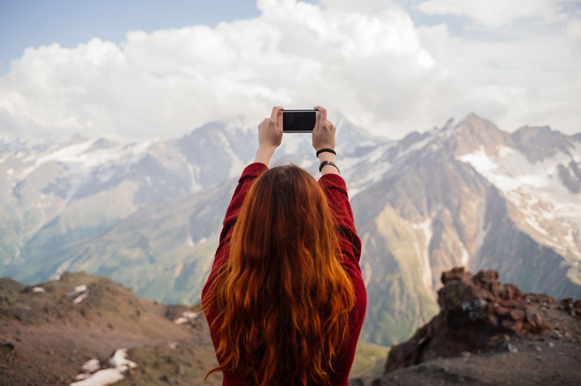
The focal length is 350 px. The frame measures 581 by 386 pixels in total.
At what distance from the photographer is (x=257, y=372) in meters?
2.75

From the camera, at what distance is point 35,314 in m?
20.1

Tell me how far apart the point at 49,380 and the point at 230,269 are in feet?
49.3

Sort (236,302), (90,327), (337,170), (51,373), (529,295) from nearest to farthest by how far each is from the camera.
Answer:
1. (236,302)
2. (337,170)
3. (51,373)
4. (529,295)
5. (90,327)

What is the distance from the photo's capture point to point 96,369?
1520 cm

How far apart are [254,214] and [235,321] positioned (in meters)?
0.87

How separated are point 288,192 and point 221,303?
3.48 ft

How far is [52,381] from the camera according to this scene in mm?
13217

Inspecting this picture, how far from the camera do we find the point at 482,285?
21.8 meters

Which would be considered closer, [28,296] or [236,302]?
[236,302]

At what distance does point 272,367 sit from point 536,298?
23.3 m

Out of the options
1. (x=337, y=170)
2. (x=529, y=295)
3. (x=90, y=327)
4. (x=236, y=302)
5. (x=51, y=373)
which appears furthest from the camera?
(x=90, y=327)

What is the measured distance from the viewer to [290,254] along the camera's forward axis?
2697 millimetres

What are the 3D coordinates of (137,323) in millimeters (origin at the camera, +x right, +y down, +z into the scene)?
(-14947, 12769, 33678)

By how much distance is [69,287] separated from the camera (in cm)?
3460

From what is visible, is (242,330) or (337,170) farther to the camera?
(337,170)

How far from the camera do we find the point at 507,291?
67.8 feet

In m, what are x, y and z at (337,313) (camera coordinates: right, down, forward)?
(0.37, 0.95, 2.73)

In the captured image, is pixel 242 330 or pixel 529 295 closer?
pixel 242 330

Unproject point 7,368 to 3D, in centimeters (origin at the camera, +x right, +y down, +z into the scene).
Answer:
(-1026, 636, 1244)

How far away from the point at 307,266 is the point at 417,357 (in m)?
25.4

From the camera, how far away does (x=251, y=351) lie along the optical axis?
2703 mm

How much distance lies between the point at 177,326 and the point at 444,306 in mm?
29395
